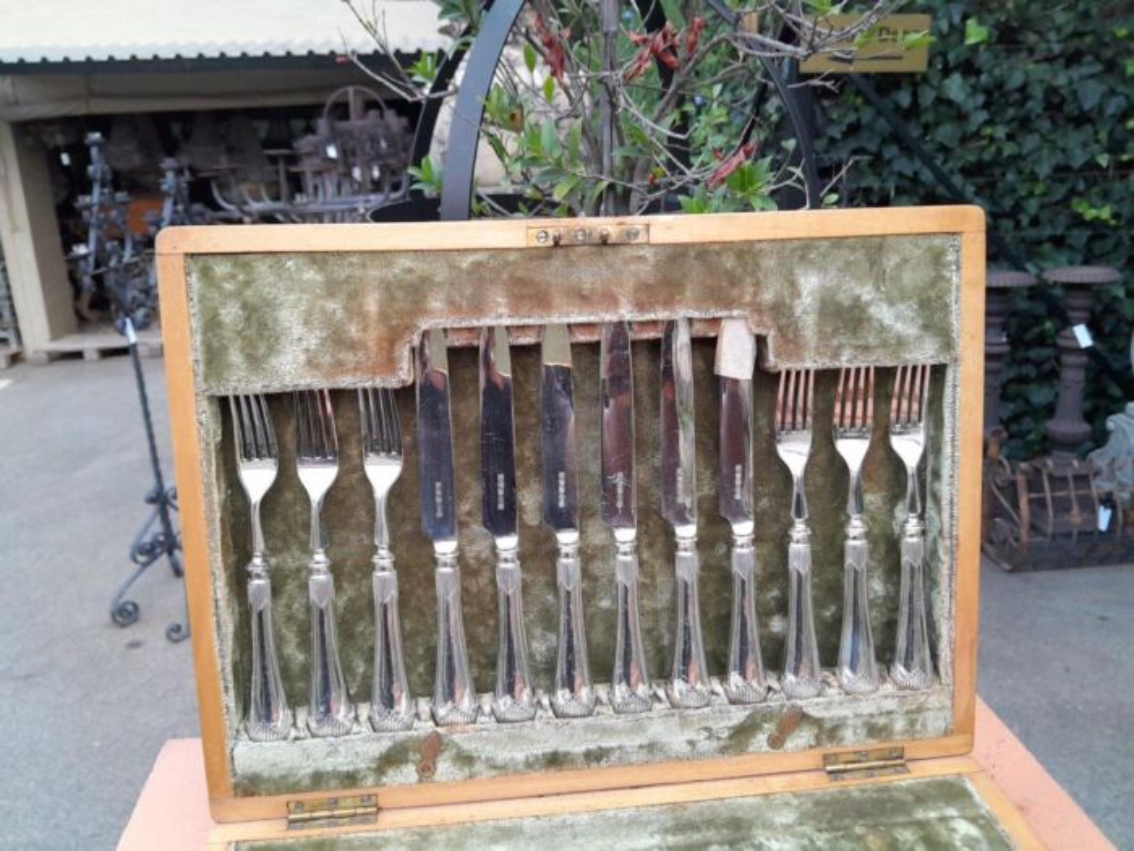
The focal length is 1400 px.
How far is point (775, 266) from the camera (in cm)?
72.6
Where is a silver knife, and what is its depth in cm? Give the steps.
Pixel: (443, 530)
Opposite edges: (430, 333), (456, 722)
Span in the image = √((456 − 430)² + (722 − 333)²) = 390 px
Physical span ≈ 20.2 cm
Depth = focal length × physical span ÷ span in the image = 1400 × 20.2 ÷ 390 = 72.5 cm
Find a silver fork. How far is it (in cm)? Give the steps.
Pixel: (321, 582)
Opposite edges: (311, 391), (331, 735)
Span in the image = √((331 − 311)² + (735 − 391)²) = 345 px
Physical span ≈ 17.9 cm
Depth = focal length × physical span ÷ span in the image = 1400 × 17.9 ÷ 345 = 72.6 cm
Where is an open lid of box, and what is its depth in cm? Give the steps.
Pixel: (580, 286)
Opposite edges: (185, 506), (976, 448)
Span in the image = √((976 − 185)² + (506 − 448)²) = 793 px
Physical span ≈ 41.4 cm
Depth = focal length × physical span ÷ span in the image = 1400 × 41.4 ÷ 793 = 73.1 cm
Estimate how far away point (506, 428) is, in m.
0.725
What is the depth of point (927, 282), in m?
0.740
